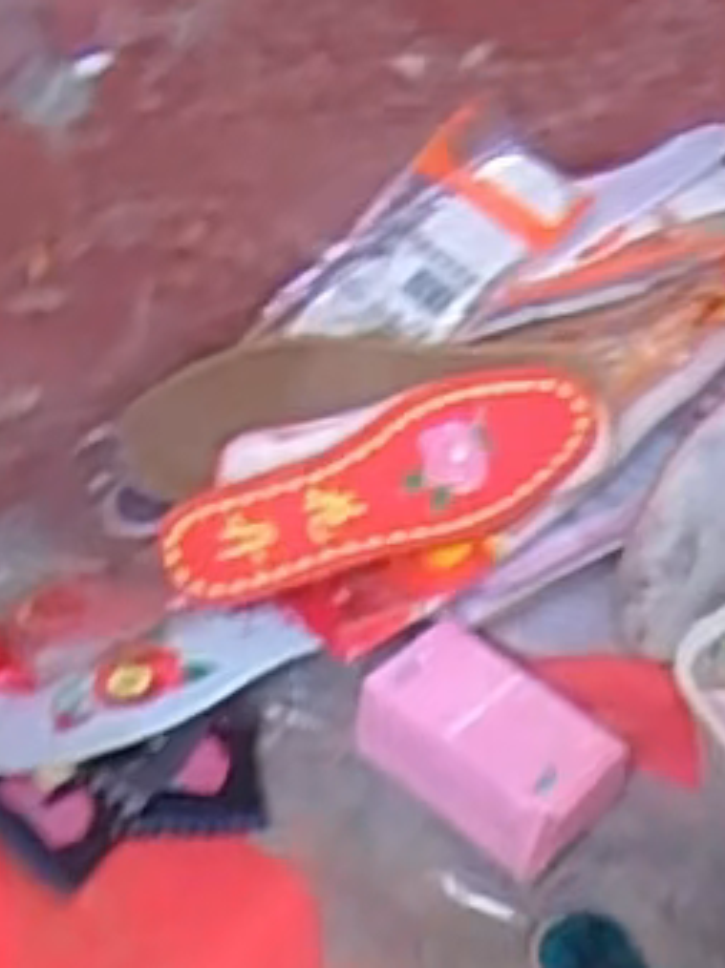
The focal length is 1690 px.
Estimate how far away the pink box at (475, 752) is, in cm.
78.3
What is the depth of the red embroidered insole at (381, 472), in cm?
80.1
